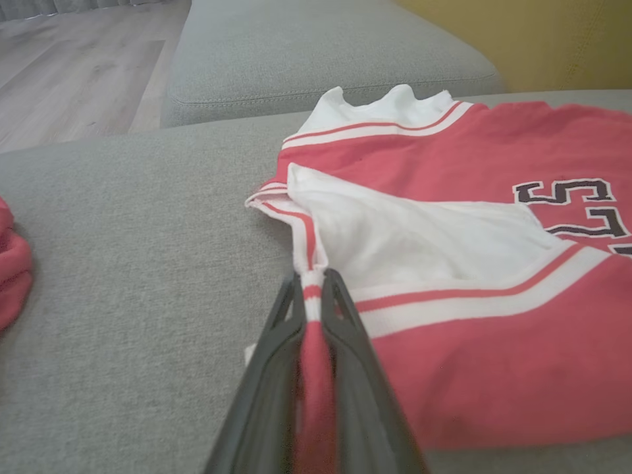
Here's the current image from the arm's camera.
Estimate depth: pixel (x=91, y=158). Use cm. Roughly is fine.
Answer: approximately 27 centimeters
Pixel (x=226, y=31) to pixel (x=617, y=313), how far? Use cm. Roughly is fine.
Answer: approximately 67 centimeters
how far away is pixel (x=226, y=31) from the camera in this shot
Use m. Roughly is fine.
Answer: approximately 0.58 meters
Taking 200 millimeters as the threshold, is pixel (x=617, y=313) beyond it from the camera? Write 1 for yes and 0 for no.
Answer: 0
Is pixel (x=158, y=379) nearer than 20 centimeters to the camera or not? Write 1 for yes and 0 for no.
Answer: 1
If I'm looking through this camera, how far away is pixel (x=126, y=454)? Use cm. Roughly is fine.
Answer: approximately 11 centimeters
